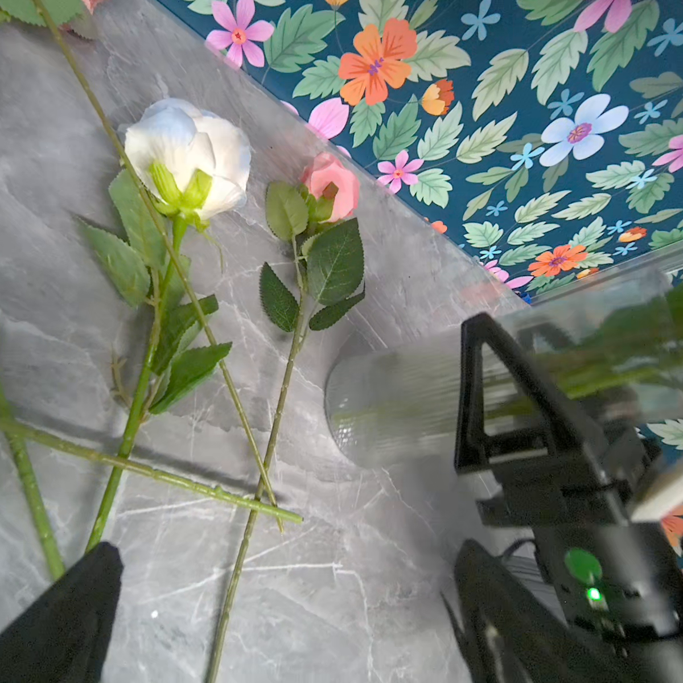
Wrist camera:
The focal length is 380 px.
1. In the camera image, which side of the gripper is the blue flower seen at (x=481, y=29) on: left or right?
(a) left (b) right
b
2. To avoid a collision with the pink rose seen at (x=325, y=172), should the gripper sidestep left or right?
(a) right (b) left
b
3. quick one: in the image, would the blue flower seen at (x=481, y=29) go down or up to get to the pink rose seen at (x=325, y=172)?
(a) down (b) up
a
